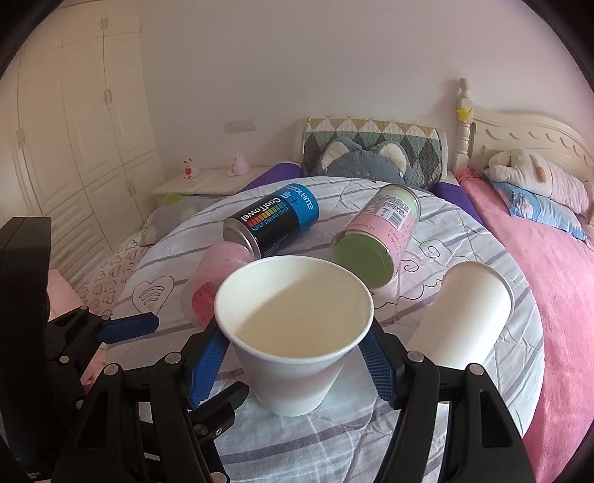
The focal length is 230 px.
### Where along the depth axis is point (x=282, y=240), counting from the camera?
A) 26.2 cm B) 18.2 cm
A)

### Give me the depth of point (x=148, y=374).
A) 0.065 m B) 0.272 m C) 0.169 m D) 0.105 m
A)

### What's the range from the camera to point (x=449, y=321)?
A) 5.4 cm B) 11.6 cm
B)

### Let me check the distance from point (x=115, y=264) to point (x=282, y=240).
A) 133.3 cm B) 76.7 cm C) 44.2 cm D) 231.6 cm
A)

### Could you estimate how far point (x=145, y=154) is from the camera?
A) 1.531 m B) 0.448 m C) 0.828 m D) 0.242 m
A)

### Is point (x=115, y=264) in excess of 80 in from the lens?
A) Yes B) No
B)

